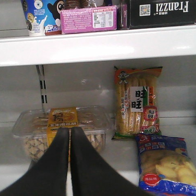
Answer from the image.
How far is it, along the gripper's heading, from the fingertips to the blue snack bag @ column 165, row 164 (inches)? 8.8
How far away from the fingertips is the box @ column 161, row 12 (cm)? 21.4
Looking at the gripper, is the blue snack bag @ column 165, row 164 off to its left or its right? right
